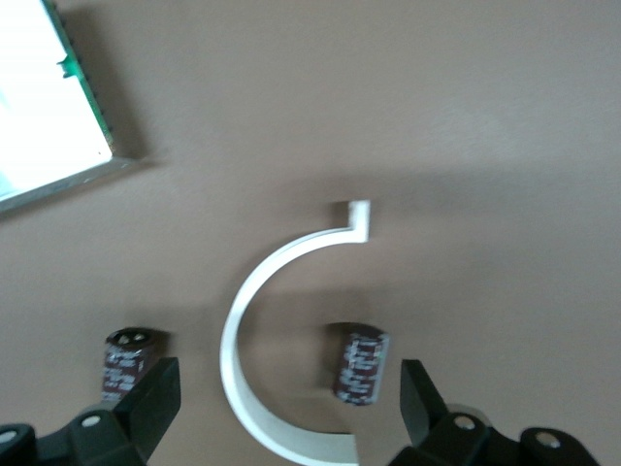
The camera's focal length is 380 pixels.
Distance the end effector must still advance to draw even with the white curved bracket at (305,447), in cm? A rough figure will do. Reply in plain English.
Ignoring sideways offset, the white curved bracket at (305,447) is ahead of the fingertips along the approach axis by 9 centimeters.

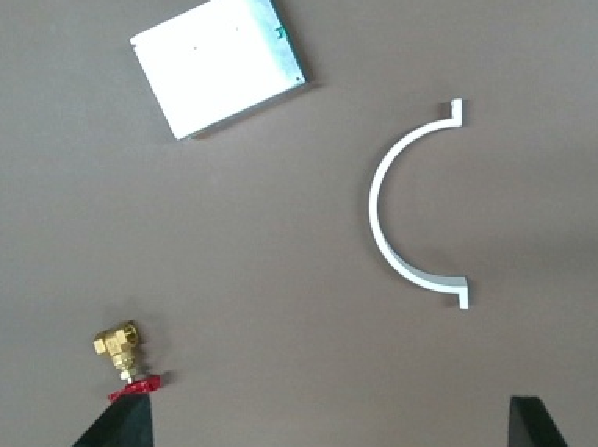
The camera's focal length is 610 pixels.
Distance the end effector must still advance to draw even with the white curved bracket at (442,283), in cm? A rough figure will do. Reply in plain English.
Ignoring sideways offset, the white curved bracket at (442,283) is ahead of the fingertips along the approach axis by 42 centimeters.

